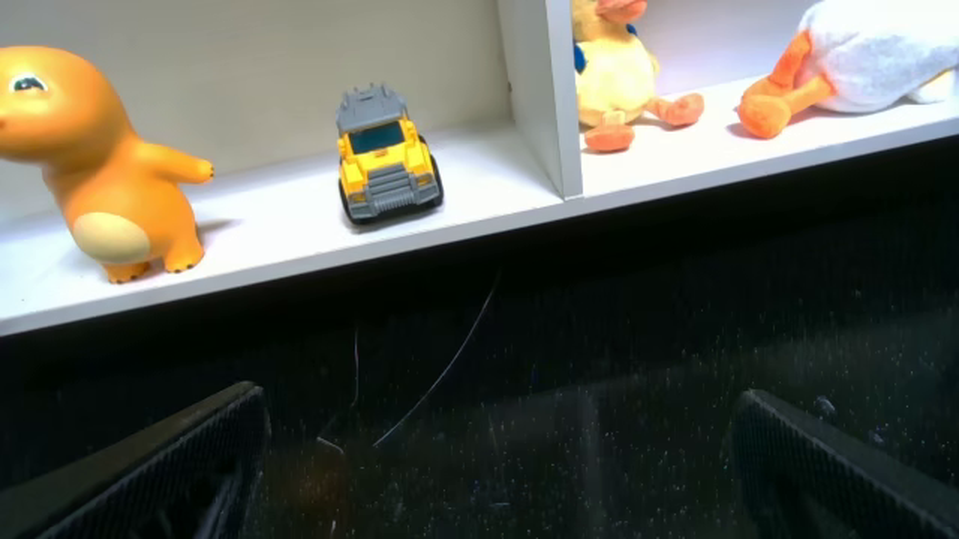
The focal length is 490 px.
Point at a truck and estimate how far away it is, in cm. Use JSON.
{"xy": [391, 181], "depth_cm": 28.6}
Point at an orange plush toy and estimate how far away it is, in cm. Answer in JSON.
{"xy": [114, 174], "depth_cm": 27.2}
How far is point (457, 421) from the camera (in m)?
0.298
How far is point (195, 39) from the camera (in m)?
0.401
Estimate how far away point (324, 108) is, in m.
0.440
